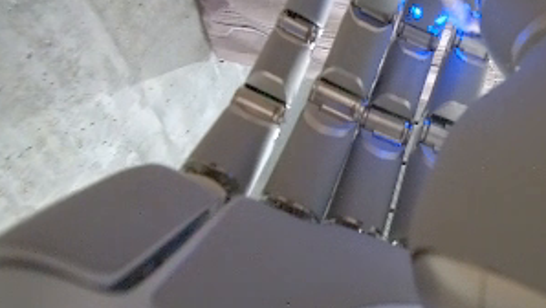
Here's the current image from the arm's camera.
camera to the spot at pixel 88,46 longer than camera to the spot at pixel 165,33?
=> No
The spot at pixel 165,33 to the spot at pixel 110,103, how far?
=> 172 millimeters
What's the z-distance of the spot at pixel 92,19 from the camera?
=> 723 millimeters
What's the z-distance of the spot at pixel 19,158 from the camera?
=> 674 millimeters
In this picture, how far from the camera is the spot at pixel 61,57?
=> 693 millimeters
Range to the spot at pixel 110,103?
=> 794 millimeters
